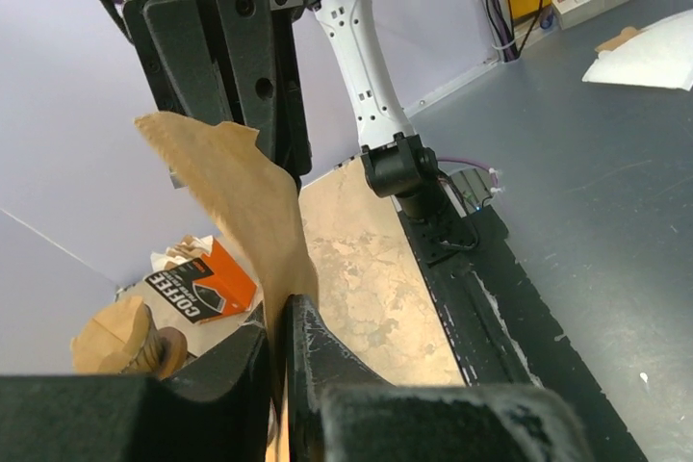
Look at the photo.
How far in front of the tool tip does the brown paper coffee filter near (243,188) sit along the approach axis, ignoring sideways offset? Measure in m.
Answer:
0.011 m
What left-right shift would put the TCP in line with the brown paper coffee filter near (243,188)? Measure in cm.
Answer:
Left: 1.2 cm
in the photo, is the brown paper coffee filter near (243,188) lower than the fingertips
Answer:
No
